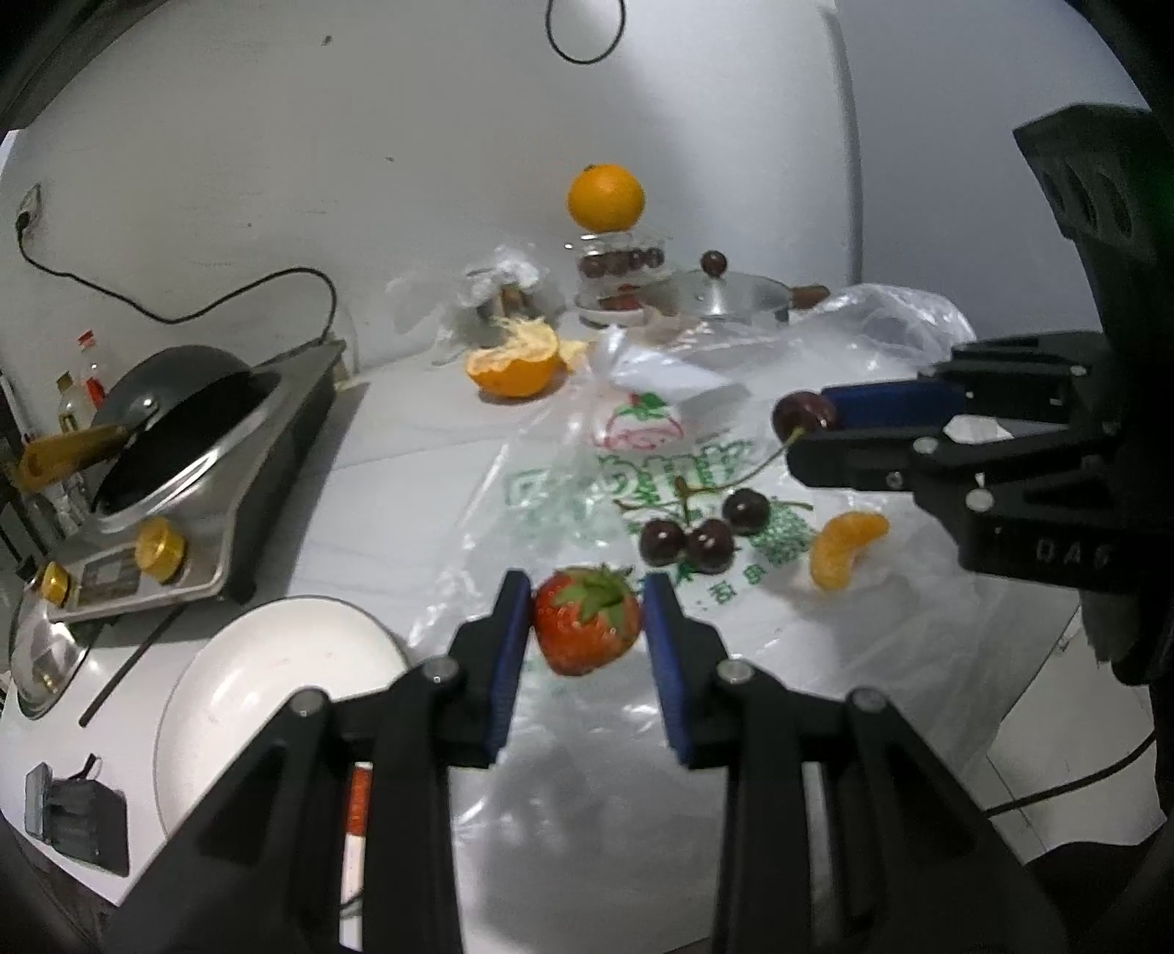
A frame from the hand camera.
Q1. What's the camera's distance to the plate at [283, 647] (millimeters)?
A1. 207 millimeters

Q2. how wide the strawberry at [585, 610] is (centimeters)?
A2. 2.8 centimeters

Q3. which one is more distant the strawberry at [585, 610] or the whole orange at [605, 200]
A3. The whole orange

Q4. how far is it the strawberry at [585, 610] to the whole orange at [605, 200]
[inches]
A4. 19.3 inches

